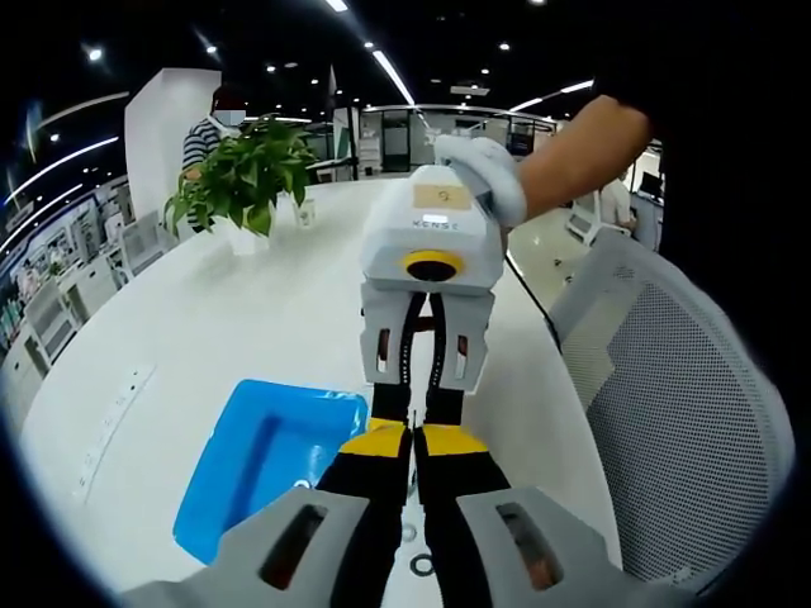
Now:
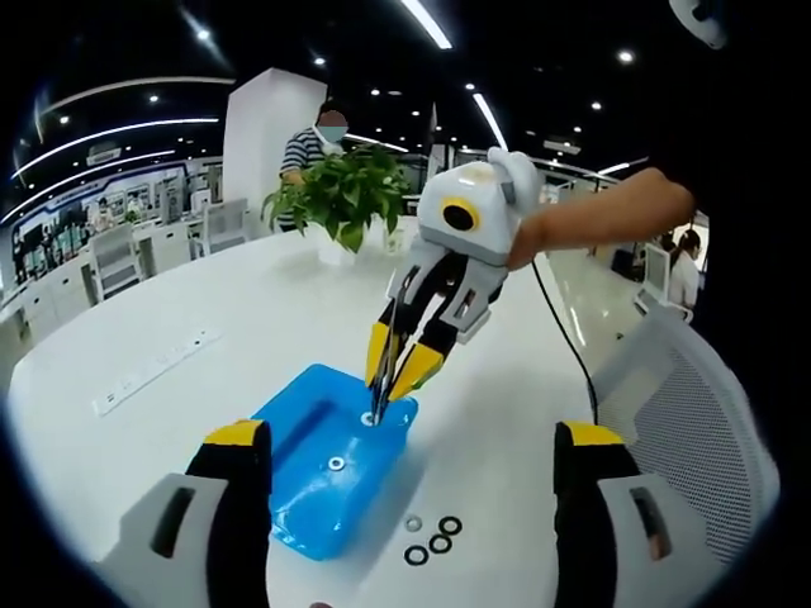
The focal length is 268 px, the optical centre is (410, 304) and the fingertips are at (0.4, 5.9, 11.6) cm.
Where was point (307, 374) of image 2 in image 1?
[238, 395]
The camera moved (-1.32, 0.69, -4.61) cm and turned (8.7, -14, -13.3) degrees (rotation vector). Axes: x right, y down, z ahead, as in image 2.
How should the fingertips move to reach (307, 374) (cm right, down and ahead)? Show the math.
In image 1: (238, 395)
Lens distortion: too large to triangulate
Depth ≈ 25.3 cm
Right of the camera ≈ -10.6 cm
Down from the camera ≈ 7.1 cm
From the fingertips = (right, down, depth) − fingertips = (-10.6, 7.1, 25.3) − (0.4, 5.9, 11.6) = (-11.0, 1.2, 13.7) cm
Between the fingers? no
